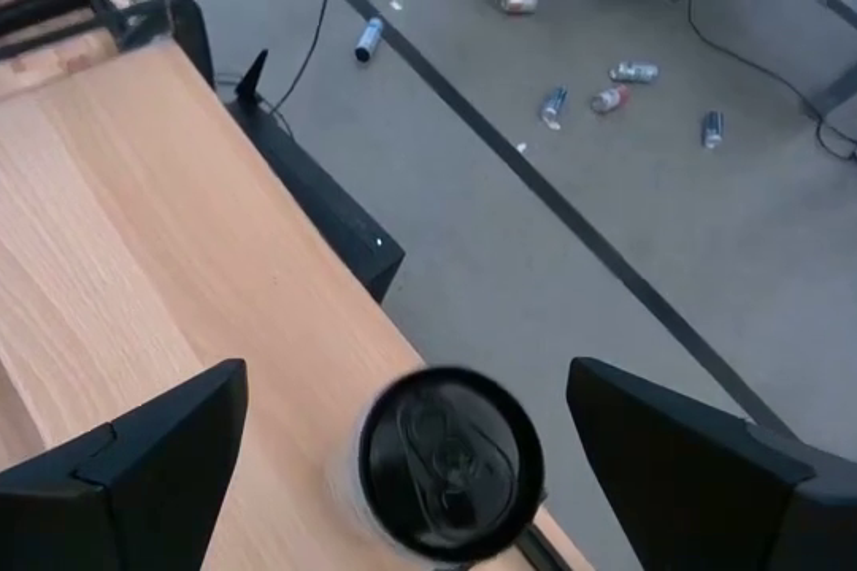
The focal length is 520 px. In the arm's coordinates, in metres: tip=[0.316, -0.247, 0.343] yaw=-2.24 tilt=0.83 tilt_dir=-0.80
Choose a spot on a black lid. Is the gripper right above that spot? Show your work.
Black lid: at (449, 441)
Going straight down, the gripper lands at: (379, 423)
Offset right in the picture ≈ 0.022 m
Offset up in the picture ≈ -0.005 m
Picture right, in the arm's axes = (cos(yaw), sin(yaw)) = (cos(-2.24), sin(-2.24)) = (-0.620, -0.784)
Picture up, in the arm's axes = (-sin(yaw), cos(yaw)) = (0.784, -0.620)
Move = offset right × picture right + offset up × picture up = 0.022 × (-0.620, -0.784) + (-0.005) × (0.784, -0.620) = (-0.018, -0.014) m
Goal = tip + move = (0.316, -0.247) + (-0.018, -0.014) = (0.298, -0.261) m
Distance to move = √((-0.018)² + (-0.014)²) = 0.023 m
Lined up (within 0.02 m)? 0.023 ≥ 0.02, so no
